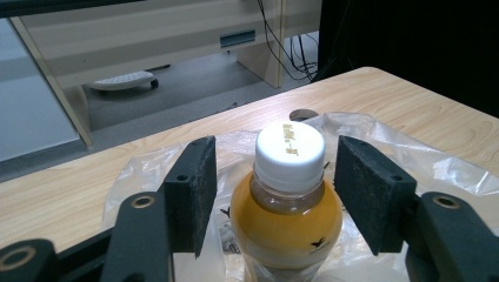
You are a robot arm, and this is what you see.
Robot gripper fingers open to 50 mm: is the white cap seen at 290,141 narrow enough to fit between them?
Answer: yes
In the image, is the white cap seen at 290,141 down or up with respect to the bottle?
Answer: up
